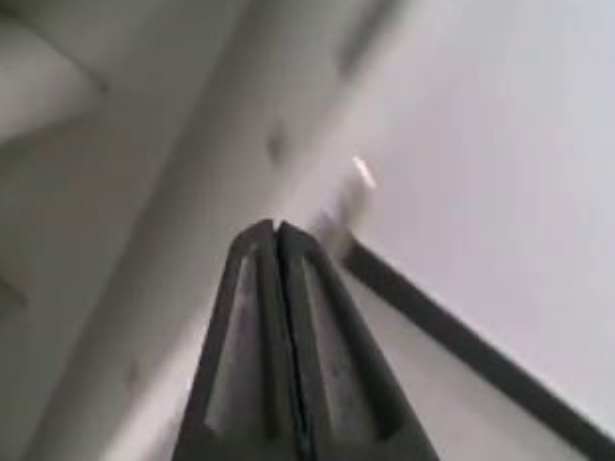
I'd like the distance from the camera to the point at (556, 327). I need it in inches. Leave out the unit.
42.6
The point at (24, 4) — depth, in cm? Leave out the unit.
39.2
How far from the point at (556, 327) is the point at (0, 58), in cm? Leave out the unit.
95.2
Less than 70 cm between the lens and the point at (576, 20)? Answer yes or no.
No.
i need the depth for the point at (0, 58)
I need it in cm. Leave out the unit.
37.1
